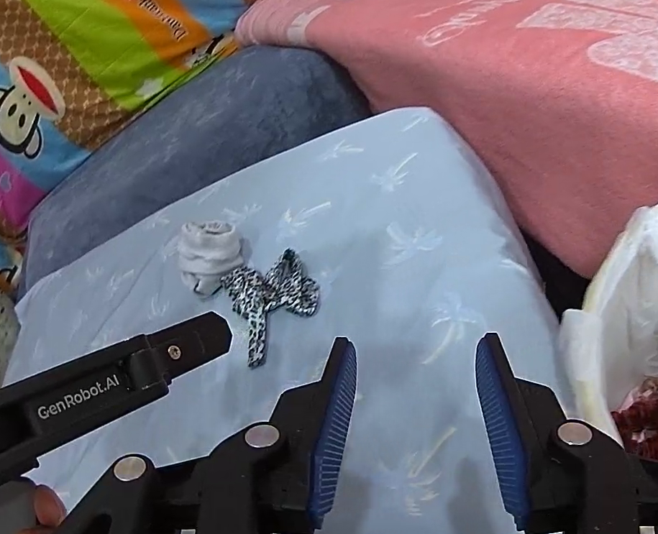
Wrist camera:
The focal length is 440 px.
Q: How far back from the lens is the spot at pixel 119,121 (mm)?
A: 948
Q: Is the spot at pixel 101,522 nearer the camera than the spot at pixel 485,272, or is it the reverse?
A: spot at pixel 101,522
Q: I need to know: is the spot at pixel 341,62 nearer the camera than the spot at pixel 293,312 is? True or false?
A: False.
Q: Guess how far the spot at pixel 80,80 is from the lens. Report lengths in mm.
A: 831
Q: How far is the spot at pixel 257,478 from where the picture was taken (mm)?
A: 75
